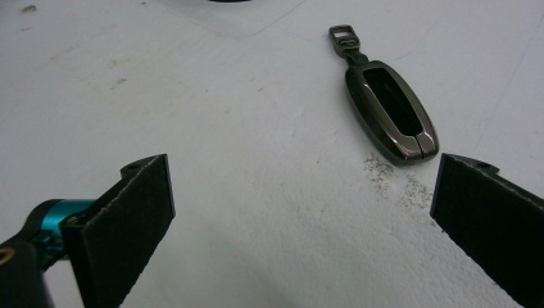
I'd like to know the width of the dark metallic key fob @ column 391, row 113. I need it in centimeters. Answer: About 3.9 centimeters across.
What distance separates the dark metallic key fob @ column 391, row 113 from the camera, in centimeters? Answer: Somewhere near 17.5 centimeters.
